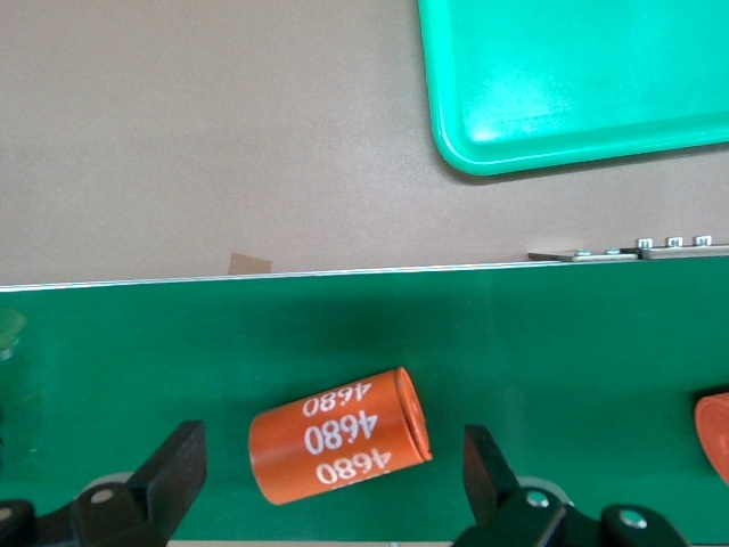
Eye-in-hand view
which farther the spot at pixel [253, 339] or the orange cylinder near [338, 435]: spot at pixel [253, 339]
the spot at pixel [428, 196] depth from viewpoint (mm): 291
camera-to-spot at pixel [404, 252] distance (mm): 296
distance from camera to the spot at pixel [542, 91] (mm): 278
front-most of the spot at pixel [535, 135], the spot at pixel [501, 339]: spot at pixel [501, 339]
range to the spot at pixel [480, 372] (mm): 229
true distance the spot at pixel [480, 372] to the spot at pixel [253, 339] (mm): 121
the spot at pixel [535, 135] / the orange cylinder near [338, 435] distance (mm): 217
